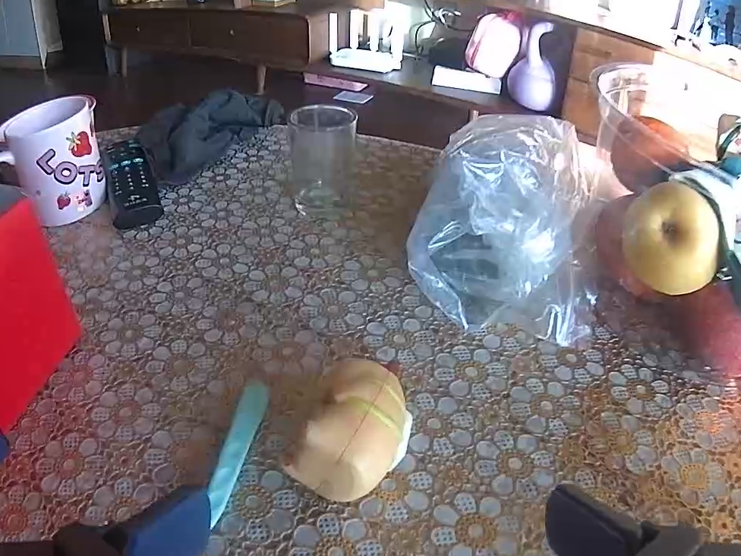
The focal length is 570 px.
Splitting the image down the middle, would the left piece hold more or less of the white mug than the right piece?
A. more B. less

A

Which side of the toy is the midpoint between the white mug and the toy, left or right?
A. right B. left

B

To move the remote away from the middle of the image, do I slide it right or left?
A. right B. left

B

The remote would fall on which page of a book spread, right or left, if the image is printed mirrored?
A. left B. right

B

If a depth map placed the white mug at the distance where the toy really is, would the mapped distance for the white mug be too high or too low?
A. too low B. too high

A

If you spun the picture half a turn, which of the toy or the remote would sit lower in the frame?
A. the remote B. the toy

A

